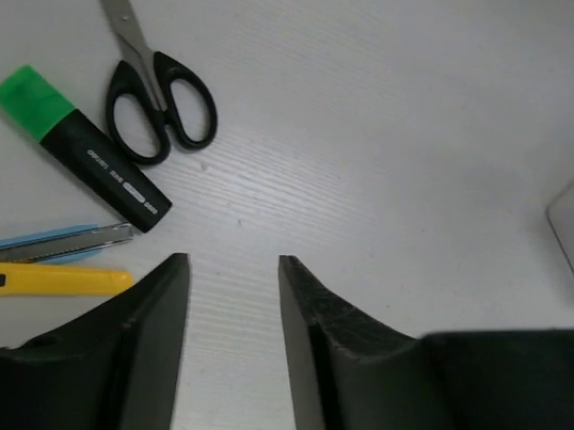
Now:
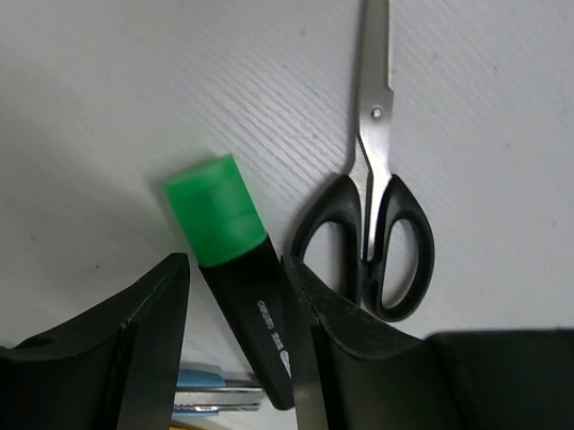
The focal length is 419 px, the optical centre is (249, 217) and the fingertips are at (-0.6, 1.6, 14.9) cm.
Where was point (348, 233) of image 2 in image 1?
[139, 97]
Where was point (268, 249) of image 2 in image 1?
[79, 116]
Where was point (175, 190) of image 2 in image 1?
out of view
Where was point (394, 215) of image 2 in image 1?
[168, 77]
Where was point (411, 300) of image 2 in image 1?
[209, 131]
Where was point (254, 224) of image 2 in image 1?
[61, 102]
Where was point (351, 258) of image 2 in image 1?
[149, 113]
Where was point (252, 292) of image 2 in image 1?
[81, 146]
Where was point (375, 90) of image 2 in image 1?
[116, 3]
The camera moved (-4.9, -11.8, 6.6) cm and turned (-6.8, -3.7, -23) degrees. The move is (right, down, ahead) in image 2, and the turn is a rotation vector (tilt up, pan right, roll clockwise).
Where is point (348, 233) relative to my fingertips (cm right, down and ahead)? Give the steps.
Same point in image 1: (139, 97)
Lens distortion: small
With the camera's turn undone = (139, 97) rotated by (6.8, 3.7, 23) degrees = (230, 14)
Shift in y = 14 - 233 = -219 px
Pixels from centre = 14 - 217 = -203 px
Depth = (focal length * move down - pixels from centre * move ahead) / shift = (419 * (-11.8) - (-203) * 6.6) / (-219) = (-4944.2 - (-1339.8)) / (-219) = -3604.4 / (-219) = 16.5 cm
Right of the camera = (x - centre x) * depth / focal length = (348 - 249) * 16.5 / 419 = 3.9 cm
Down from the camera = (y - centre y) * depth / focal length = (233 - 217) * 16.5 / 419 = 0.6 cm
Offset = (right, down, depth) - fingertips = (3.9, 0.6, 16.5) - (-0.6, 1.6, 14.9) = (4.5, -1.0, 1.6) cm
Between the fingers? no
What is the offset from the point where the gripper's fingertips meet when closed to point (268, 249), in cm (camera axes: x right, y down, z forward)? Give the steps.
Same point in image 1: (79, 116)
Lens distortion: small
With the camera's turn undone = (79, 116) rotated by (6.8, 3.7, 23) degrees = (166, 10)
Shift in y = 10 - 249 = -239 px
Pixels from centre = 10 - 217 = -207 px
Depth = (focal length * move down - pixels from centre * move ahead) / shift = (419 * (-11.8) - (-207) * 6.6) / (-239) = (-4944.2 - (-1366.2)) / (-239) = -3578 / (-239) = 15.0 cm
Right of the camera = (x - centre x) * depth / focal length = (268 - 249) * 15.0 / 419 = 0.7 cm
Down from the camera = (y - centre y) * depth / focal length = (249 - 217) * 15.0 / 419 = 1.1 cm
Offset = (right, down, depth) - fingertips = (0.7, 1.1, 15.0) - (-0.6, 1.6, 14.9) = (1.3, -0.5, 0.1) cm
Between the fingers? yes
